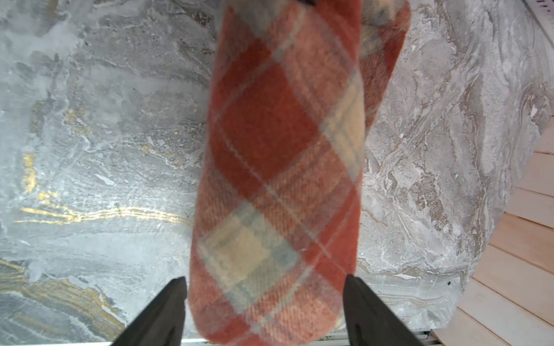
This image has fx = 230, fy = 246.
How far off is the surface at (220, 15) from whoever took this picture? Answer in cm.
15.4 centimetres
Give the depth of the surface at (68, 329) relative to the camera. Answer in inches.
6.5 inches
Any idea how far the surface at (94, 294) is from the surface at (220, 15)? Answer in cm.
20.9 centimetres
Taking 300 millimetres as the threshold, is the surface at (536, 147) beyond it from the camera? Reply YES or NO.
YES
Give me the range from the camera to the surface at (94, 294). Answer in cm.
16.7 centimetres
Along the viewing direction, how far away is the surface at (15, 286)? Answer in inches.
5.7 inches
